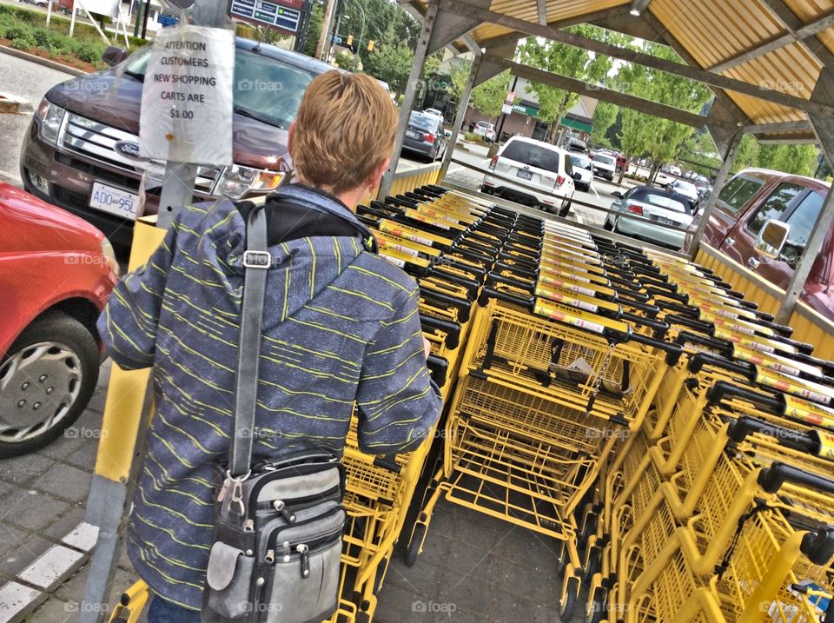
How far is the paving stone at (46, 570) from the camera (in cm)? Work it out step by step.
Edge pixels: (17, 576), (84, 555)
Real size ≈ 30.8 cm
Apparent size = √((84 - 17)² + (576 - 555)²) = 70 px
Focal length ≈ 680 px
Distance = focal length · real size / apparent size = 680 · 30.8 / 70 = 299.2 cm
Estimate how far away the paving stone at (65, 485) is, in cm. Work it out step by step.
Edge pixels: (37, 479), (85, 497)
Real size ≈ 26.9 cm
Apparent size = √((85 - 37)² + (497 - 479)²) = 51 px
Distance = focal length · real size / apparent size = 680 · 26.9 / 51 = 358.7 cm
